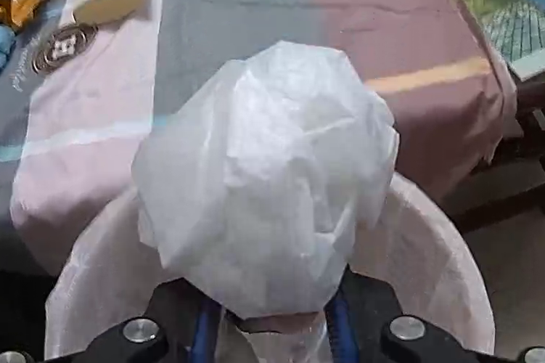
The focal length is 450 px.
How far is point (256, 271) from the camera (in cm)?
8.2
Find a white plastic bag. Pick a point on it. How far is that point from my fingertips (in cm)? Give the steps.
Where the fingertips would meet: at (280, 255), depth ≈ 12.9 cm
White plastic bag: at (255, 183), depth ≈ 8.1 cm
Forward = object depth − fingertip depth = 8.1 − 12.9 = -4.8 cm
Right of the fingertips ≈ -0.5 cm
Down from the fingertips ≈ -2.7 cm
Straight-line distance = √(forward² + right² + down²) = √((-4.8)² + (-0.5)² + (-2.7)²) = 5.5 cm
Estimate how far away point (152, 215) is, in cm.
9.0
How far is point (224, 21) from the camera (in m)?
0.412
